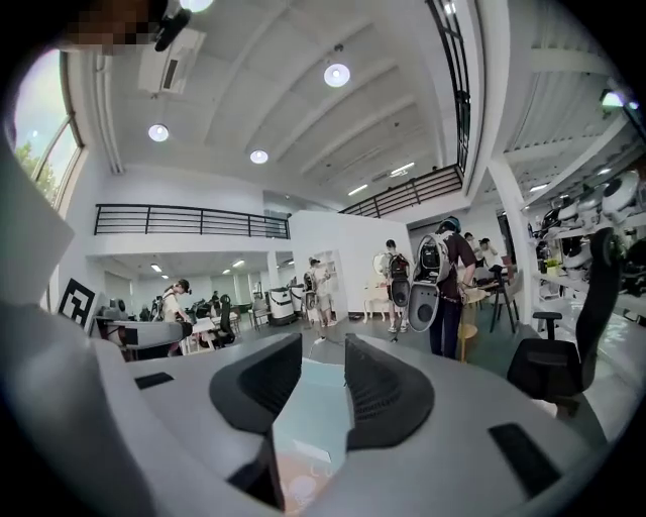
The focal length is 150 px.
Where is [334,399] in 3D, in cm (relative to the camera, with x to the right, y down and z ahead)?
(3.7, 52.3, 45.4)

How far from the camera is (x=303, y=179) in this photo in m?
6.705

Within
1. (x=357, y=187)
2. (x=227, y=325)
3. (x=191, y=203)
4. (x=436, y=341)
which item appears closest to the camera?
(x=436, y=341)

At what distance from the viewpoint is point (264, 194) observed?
6223 millimetres

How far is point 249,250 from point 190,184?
8.970ft

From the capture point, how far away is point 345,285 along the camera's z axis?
4.077 metres

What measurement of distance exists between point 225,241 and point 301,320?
10.323 feet

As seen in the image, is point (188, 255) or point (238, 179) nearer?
point (188, 255)

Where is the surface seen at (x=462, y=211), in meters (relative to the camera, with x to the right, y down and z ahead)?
(4.357, -1.538, 3.716)

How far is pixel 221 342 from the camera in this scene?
1924 mm

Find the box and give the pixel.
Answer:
(313, 423)

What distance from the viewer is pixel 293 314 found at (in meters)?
4.291

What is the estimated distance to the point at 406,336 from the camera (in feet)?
7.071

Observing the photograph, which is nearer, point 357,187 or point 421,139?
point 421,139

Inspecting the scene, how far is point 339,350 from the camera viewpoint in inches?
86.07

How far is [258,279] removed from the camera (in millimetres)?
8281

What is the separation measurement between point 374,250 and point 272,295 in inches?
117.07

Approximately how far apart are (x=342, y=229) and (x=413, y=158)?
18.913ft
